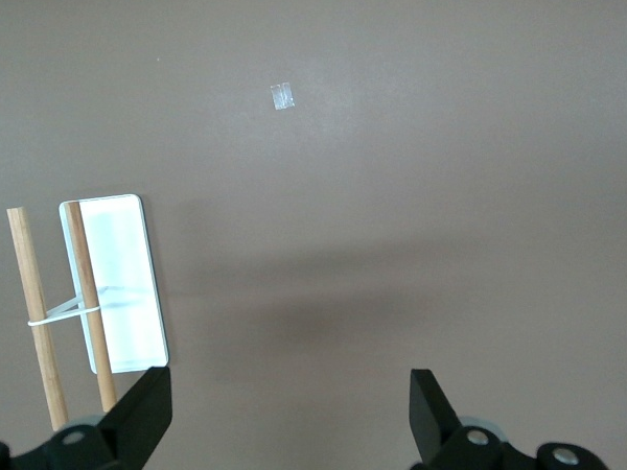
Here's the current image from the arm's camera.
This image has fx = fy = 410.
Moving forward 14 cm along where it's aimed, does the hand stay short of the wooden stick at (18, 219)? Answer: yes
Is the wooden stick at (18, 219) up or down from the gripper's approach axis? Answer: up
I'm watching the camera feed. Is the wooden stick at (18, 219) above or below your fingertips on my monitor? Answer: above
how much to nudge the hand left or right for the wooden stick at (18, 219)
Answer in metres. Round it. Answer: 0.28 to the left
